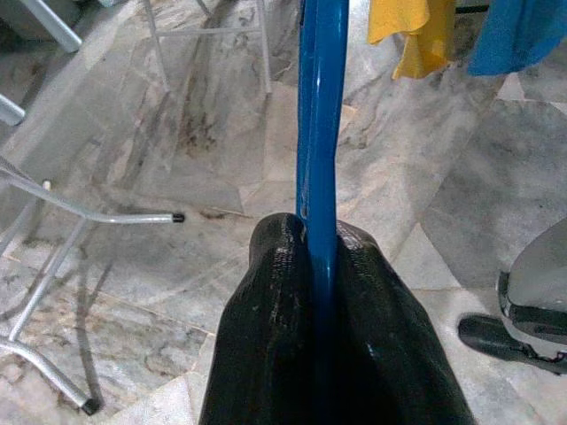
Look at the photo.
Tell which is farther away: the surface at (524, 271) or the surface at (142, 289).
surface at (142, 289)

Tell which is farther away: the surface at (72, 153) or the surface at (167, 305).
surface at (72, 153)

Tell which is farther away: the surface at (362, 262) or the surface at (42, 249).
surface at (42, 249)

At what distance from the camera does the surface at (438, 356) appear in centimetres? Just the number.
5.8

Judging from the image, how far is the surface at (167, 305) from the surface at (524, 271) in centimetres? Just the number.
77.6

